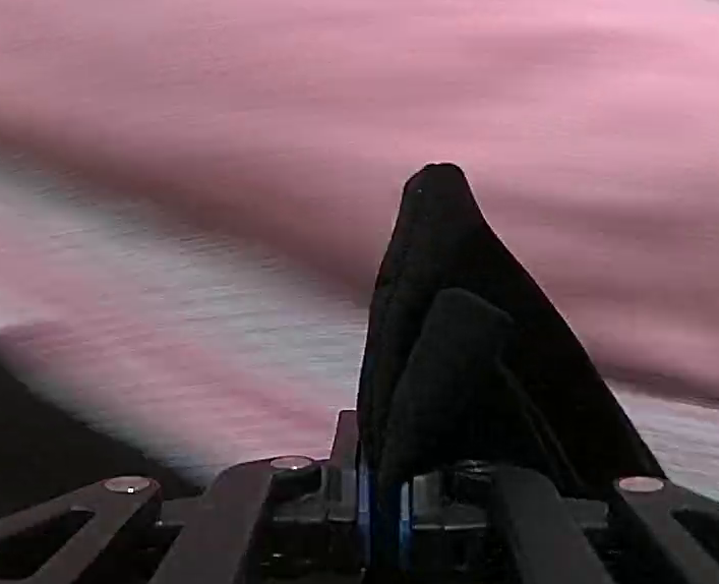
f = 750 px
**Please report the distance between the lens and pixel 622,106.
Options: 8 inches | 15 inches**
15 inches

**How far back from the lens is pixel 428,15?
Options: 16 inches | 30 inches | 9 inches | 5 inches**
16 inches

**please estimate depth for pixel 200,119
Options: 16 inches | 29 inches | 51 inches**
16 inches

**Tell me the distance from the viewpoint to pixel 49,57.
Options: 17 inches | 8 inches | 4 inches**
17 inches

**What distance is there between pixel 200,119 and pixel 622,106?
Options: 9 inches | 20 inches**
9 inches

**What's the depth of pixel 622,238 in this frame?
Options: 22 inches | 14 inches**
14 inches

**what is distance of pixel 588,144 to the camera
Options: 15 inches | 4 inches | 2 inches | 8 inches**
15 inches

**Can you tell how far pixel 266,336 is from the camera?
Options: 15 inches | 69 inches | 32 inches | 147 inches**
15 inches

